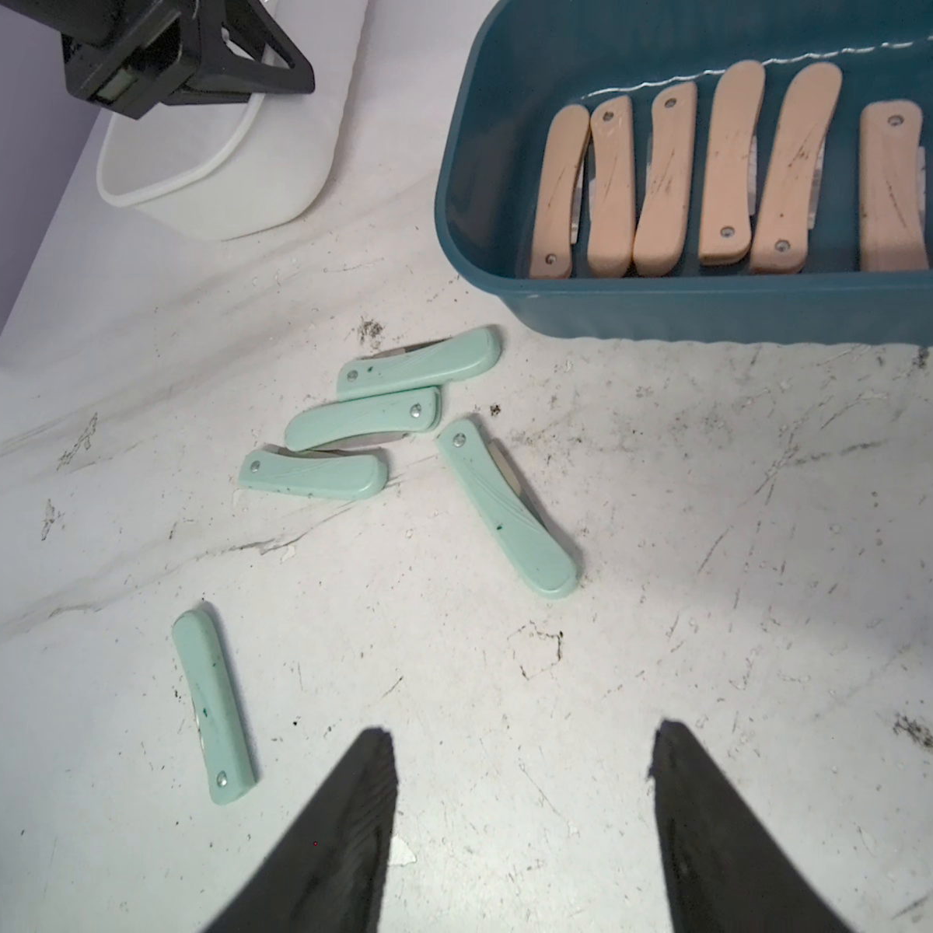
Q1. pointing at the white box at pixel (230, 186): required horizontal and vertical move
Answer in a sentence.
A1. Aligning the claw with the white box at pixel (230, 186) in the gripper's frame takes 6.8 inches to the left and 3.3 inches up.

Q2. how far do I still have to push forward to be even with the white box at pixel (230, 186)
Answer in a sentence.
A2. For the fingertips to be even with the white box at pixel (230, 186), the arm must advance 11.0 inches.

